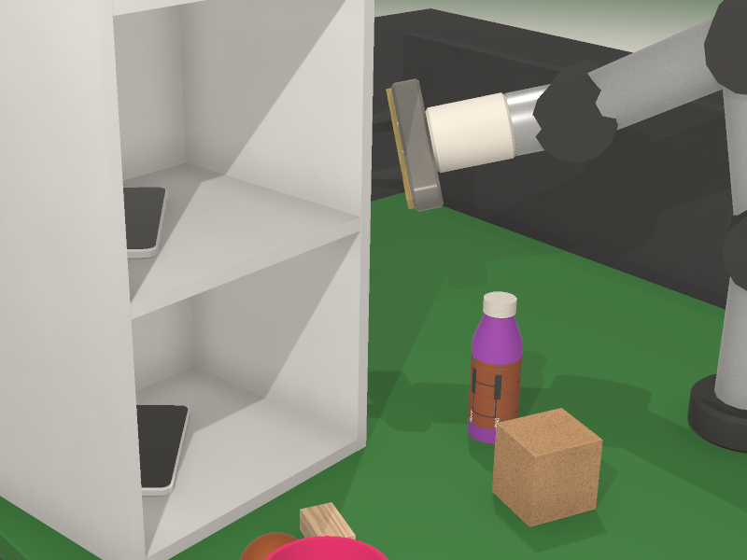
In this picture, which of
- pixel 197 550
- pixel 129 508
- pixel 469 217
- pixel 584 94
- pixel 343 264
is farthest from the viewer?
pixel 469 217

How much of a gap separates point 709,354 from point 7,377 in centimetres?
74.0

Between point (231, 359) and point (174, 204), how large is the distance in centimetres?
21.1

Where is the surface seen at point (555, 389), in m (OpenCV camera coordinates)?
(0.183, 0.111, 1.275)

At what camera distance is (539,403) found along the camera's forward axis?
124.7 cm

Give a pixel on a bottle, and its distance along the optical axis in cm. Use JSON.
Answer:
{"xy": [495, 367], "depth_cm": 114.2}

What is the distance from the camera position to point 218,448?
113.1cm

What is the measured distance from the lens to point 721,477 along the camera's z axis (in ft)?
3.69

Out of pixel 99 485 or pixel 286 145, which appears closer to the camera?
pixel 99 485

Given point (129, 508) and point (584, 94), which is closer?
point (129, 508)

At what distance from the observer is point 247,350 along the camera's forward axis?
1217mm

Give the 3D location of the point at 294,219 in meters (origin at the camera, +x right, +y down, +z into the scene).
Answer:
(-0.066, -0.050, 1.058)

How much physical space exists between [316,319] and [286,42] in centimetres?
24.9

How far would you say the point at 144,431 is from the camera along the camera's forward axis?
114.0 centimetres

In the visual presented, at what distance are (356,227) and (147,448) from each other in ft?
0.89

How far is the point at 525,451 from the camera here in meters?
1.03

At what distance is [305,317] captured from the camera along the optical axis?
3.771ft

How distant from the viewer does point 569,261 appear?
1597 millimetres
